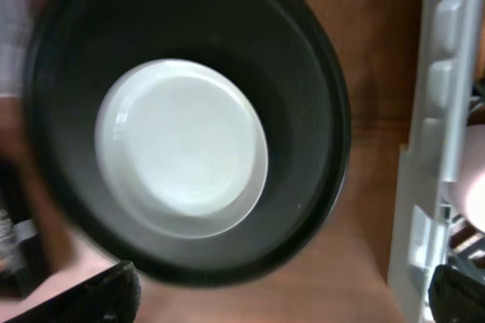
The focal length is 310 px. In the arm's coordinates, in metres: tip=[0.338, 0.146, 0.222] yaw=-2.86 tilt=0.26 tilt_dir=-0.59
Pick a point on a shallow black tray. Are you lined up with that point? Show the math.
Shallow black tray: pixel (257, 38)
Spot straight below the gripper: (321, 152)
Error right in the image ≈ -0.067 m
Error up in the image ≈ 0.111 m
Image right, in the arm's axes = (cos(yaw), sin(yaw)) = (cos(-2.86), sin(-2.86)) = (-0.961, -0.278)
Image up, in the arm's axes = (-sin(yaw), cos(yaw)) = (0.278, -0.961)
Move = error right * image right + error up * image up = -0.067 * (-0.961, -0.278) + 0.111 * (0.278, -0.961) = (0.095, -0.088) m
New position = tip + move = (0.338, 0.146) + (0.095, -0.088) = (0.433, 0.058) m
Length of the move = sqrt(0.095^2 + (-0.088)^2) = 0.129 m
Lined up (within 0.02 m)? 0.129 >= 0.02, so no
